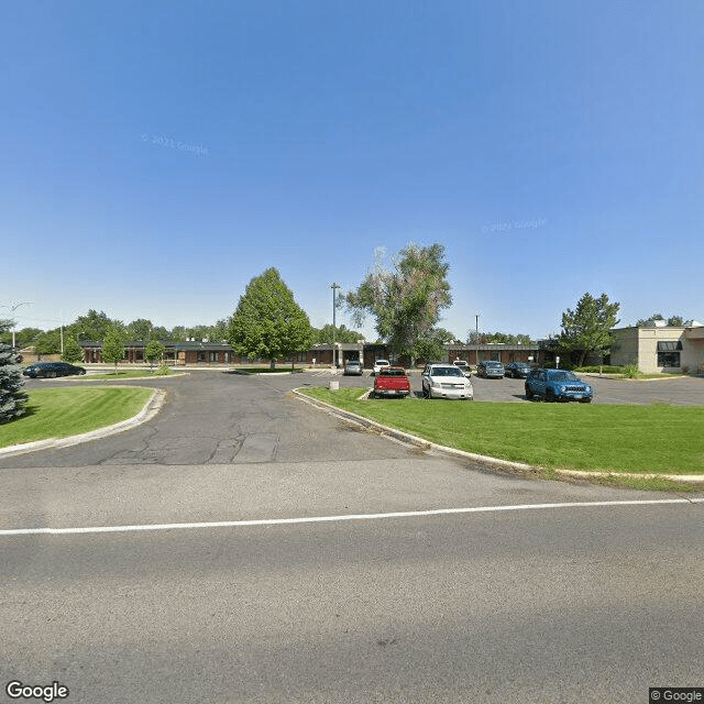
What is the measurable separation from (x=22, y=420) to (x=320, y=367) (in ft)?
150

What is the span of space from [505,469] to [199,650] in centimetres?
680

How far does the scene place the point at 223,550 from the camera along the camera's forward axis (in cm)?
470

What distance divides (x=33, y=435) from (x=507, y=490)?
1257cm

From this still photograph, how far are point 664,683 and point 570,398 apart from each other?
1921cm

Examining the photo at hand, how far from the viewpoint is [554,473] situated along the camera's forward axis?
7.81 meters

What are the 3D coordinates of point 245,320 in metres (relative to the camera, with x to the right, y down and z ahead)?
(-12.63, -3.73, 45.94)

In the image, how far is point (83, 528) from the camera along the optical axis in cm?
529

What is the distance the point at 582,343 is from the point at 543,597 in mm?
53967

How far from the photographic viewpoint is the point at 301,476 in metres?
7.66

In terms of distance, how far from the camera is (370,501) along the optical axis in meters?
6.39

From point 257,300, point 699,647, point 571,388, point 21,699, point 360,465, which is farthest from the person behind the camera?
point 257,300

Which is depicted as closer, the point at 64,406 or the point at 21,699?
the point at 21,699

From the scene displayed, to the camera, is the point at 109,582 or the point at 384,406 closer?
the point at 109,582

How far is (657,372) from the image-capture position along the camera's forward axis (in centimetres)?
4509

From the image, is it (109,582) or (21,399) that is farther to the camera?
(21,399)

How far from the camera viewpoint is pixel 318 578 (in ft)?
13.5

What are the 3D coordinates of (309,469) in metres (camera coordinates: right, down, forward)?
(-0.90, 2.49, 8.20)

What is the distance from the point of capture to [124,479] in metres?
7.46

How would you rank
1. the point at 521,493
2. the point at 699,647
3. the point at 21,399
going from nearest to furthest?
the point at 699,647
the point at 521,493
the point at 21,399

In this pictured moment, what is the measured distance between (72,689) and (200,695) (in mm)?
921

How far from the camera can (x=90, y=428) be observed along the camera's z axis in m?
12.0

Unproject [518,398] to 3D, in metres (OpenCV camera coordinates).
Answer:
(9.73, 2.73, 22.55)
